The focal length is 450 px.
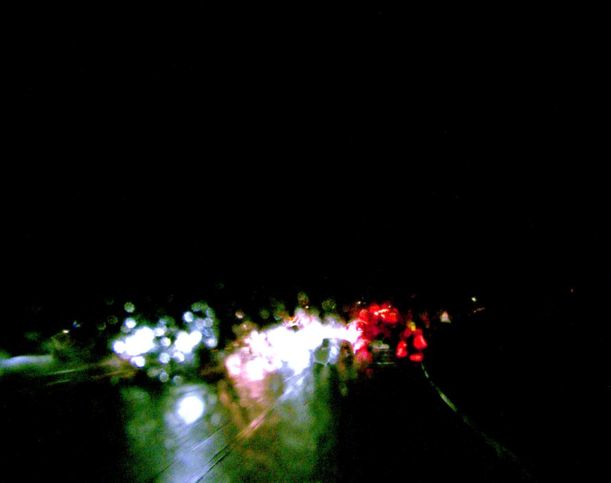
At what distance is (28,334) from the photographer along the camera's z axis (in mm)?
67331

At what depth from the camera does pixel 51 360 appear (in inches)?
476

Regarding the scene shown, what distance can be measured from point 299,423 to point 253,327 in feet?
60.9

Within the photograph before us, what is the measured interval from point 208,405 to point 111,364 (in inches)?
296

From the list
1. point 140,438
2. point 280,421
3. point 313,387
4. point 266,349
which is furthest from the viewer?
point 266,349

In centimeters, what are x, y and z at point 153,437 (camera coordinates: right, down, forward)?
(-216, 270, 613)

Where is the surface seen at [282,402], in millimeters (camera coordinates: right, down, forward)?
(-489, 3137, 8546)

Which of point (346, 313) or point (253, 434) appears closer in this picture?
point (253, 434)

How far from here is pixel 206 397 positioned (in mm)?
9800

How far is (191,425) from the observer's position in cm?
684

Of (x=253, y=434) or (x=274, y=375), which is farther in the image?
(x=274, y=375)

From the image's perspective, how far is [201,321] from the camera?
16455 millimetres

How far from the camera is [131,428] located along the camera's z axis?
260 inches

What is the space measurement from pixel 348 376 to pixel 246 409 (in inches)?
227

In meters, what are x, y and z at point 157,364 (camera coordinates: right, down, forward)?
(-4.69, 3.84, 14.19)

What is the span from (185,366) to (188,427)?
790 cm

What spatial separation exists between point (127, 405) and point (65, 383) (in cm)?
452

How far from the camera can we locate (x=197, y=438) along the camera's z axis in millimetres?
6085

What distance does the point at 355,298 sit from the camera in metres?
13.8

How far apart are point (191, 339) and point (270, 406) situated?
6.88 metres

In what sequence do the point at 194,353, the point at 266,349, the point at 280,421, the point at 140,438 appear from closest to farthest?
the point at 140,438, the point at 280,421, the point at 194,353, the point at 266,349

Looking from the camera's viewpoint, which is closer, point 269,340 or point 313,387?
point 313,387

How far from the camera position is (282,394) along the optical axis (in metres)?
9.87
